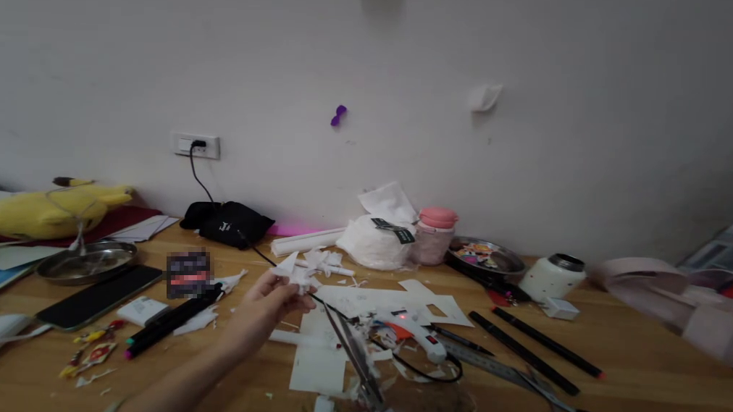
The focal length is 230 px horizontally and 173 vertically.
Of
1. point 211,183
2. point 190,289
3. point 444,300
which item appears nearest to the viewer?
point 190,289

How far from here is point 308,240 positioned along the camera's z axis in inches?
21.12

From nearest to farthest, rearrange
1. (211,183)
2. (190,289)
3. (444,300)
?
(190,289)
(444,300)
(211,183)

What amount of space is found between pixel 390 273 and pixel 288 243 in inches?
9.93

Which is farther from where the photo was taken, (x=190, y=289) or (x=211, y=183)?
(x=211, y=183)

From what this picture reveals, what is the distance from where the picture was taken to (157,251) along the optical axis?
0.440m

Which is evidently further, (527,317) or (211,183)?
(211,183)

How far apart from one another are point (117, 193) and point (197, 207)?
20.1 cm

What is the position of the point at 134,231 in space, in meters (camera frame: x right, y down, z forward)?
(-0.565, 0.081, 0.475)

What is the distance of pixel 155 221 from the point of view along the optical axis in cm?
54.0

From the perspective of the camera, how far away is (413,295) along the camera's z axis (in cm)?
47.3

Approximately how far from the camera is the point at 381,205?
2.054ft

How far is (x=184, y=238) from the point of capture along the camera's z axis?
500 millimetres

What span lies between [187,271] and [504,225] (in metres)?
0.772

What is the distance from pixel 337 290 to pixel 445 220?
31.1 cm

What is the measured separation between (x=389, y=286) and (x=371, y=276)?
0.141 ft

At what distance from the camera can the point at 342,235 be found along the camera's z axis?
22.28 inches

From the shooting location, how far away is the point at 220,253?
18.67 inches

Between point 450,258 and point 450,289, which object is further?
point 450,258

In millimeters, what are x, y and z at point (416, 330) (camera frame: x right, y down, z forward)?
(73, 252, 363)

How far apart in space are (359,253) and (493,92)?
515 mm

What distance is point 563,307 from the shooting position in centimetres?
49.7

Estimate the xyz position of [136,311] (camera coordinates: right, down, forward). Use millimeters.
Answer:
(-338, 207, 283)
